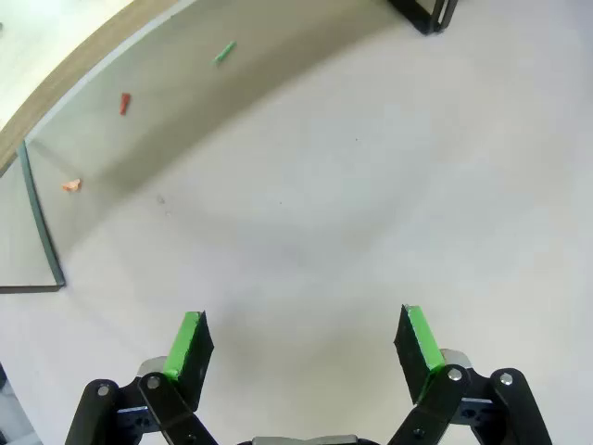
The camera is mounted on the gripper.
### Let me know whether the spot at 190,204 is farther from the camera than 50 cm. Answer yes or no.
no

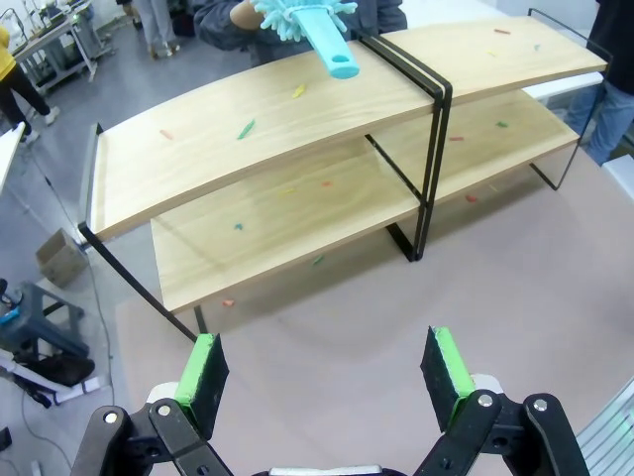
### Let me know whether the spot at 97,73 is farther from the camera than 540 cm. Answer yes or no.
no

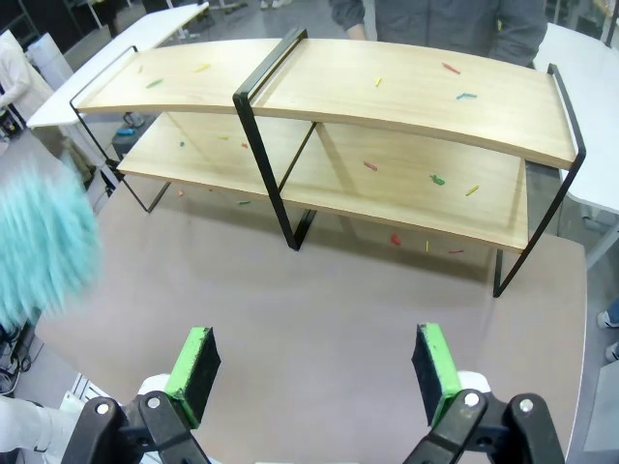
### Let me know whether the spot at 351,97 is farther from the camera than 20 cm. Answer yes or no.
yes

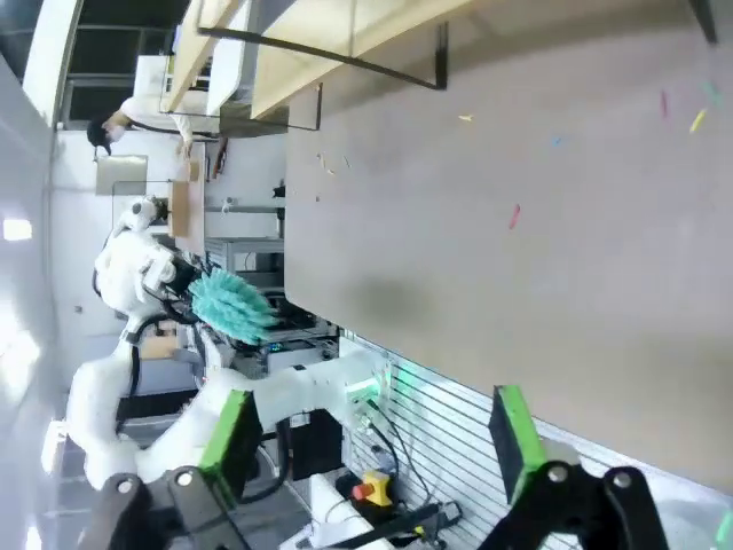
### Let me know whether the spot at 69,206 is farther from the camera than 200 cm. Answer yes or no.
yes

